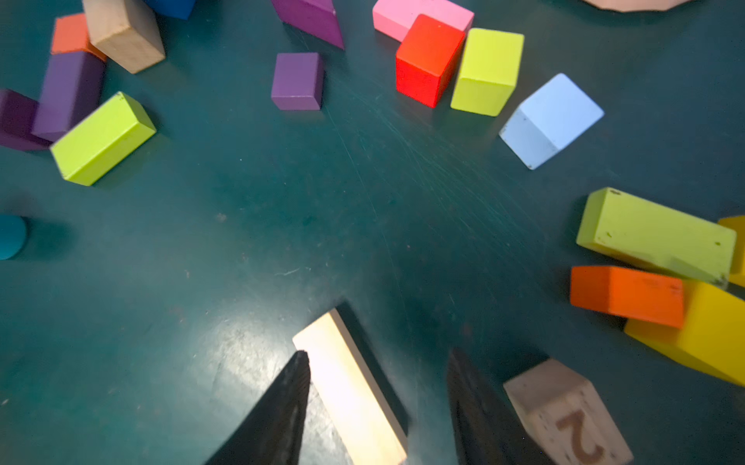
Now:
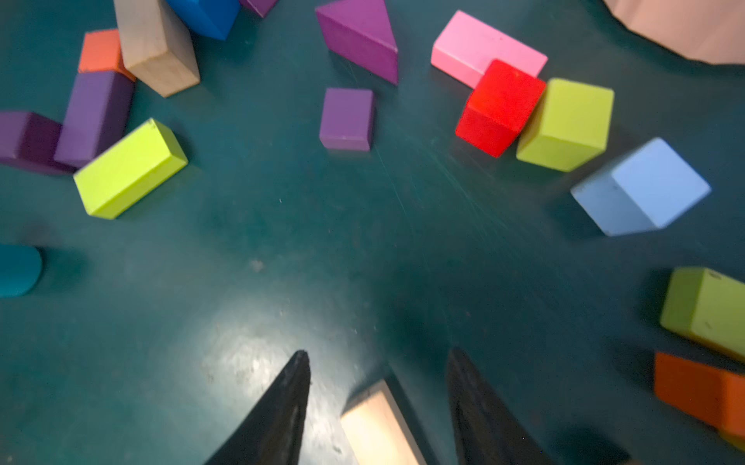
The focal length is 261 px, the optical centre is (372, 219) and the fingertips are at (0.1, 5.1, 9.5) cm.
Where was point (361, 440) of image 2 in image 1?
[315, 361]
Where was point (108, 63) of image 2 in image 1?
[78, 44]
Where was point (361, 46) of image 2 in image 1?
[306, 13]
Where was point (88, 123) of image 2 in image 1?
[62, 100]
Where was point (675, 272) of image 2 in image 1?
[589, 197]
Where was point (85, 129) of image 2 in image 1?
[59, 105]
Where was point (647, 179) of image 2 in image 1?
[550, 109]
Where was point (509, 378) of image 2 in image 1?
[444, 298]
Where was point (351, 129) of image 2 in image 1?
[300, 89]
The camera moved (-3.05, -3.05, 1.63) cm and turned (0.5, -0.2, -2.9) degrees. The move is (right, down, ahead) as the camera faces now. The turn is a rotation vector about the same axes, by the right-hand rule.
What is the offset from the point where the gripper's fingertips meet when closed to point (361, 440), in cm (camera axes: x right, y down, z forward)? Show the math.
In image 1: (315, 361)
Lens distortion: small
Corrected for the turn = (315, 361) rotated by (-0.5, 0.2, 2.9) degrees = (308, 361)
Disparity in y = 361 - 440 = -79 px
Pixels from centre = 361 - 219 = 142 px
Depth = (focal length * move down - pixels from centre * move ahead) / disparity = (261 * (-3.05) - 142 * 1.63) / (-79) = (-796.05 - 231.46) / (-79) = -1027.51 / (-79) = 13.0 cm
Right of the camera: about -0.5 cm
Down from the camera: about 10.3 cm
From the fingertips = (right, down, depth) - fingertips = (-0.5, 10.3, 13.0) - (0.1, 5.1, 9.5) = (-0.6, 5.2, 3.5) cm
Is that point where the fingertips would close? no
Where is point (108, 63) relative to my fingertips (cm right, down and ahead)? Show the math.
In image 1: (78, 44)
Lens distortion: small
Corrected for the turn = (78, 44) rotated by (-0.5, 0.2, 2.9) degrees = (91, 34)
Disparity in y = 34 - 63 = -29 px
Pixels from centre = 34 - 219 = -185 px
Depth = (focal length * move down - pixels from centre * move ahead) / disparity = (261 * (-3.05) - (-185) * 1.63) / (-29) = (-796.05 - (-301.55)) / (-29) = -494.5 / (-29) = 17.1 cm
Right of the camera: about -17.4 cm
Down from the camera: about -9.5 cm
From the fingertips = (right, down, depth) - fingertips = (-17.4, -9.5, 17.1) - (0.1, 5.1, 9.5) = (-17.5, -14.6, 7.6) cm
Is that point where the fingertips would close? no
